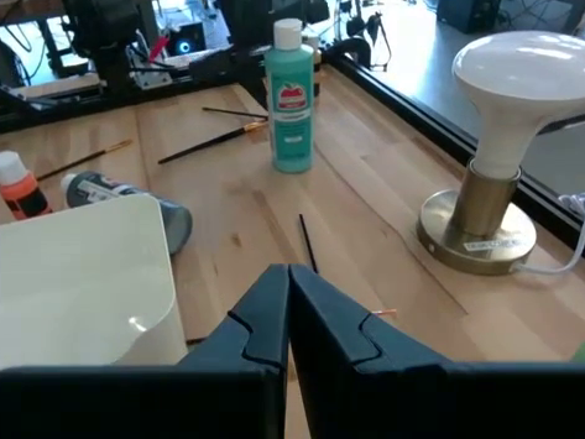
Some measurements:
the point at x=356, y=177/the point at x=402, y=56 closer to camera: The point at x=356, y=177
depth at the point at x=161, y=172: 19.2 in
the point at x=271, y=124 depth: 17.4 in
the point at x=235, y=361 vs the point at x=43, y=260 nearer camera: The point at x=235, y=361
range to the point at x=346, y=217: 16.5 in
